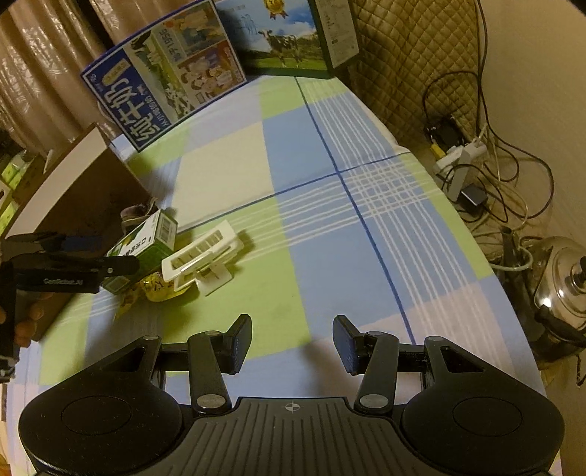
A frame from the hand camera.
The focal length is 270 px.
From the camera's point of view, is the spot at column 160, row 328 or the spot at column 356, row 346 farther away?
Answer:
the spot at column 160, row 328
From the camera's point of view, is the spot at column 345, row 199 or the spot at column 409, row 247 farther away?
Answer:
the spot at column 345, row 199
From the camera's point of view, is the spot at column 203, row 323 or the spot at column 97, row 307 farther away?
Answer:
the spot at column 97, row 307
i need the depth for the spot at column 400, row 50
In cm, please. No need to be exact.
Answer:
52 centimeters
